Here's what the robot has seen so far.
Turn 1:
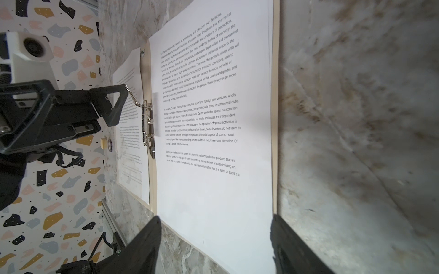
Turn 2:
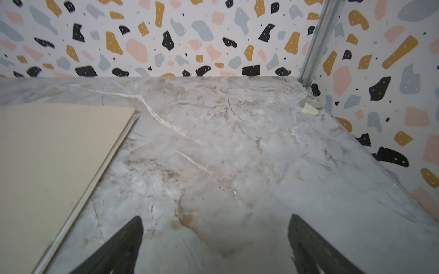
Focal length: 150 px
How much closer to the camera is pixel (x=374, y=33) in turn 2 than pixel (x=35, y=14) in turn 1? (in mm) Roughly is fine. 182 mm
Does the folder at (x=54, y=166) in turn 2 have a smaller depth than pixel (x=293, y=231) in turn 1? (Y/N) N
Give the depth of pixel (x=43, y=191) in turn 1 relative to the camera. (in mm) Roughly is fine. Roughly 545 mm
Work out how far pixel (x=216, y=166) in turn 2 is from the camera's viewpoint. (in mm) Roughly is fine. Roughly 219 mm
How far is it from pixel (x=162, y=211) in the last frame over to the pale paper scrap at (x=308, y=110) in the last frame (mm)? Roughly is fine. Roughly 331 mm
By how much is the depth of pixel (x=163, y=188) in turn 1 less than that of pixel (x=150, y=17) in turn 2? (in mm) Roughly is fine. 121 mm
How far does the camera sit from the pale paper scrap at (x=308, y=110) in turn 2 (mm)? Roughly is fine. Roughly 330 mm
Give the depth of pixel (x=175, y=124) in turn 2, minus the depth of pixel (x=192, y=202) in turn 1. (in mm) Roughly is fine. 71 mm
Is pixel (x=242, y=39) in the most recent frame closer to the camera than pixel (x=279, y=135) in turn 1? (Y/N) N
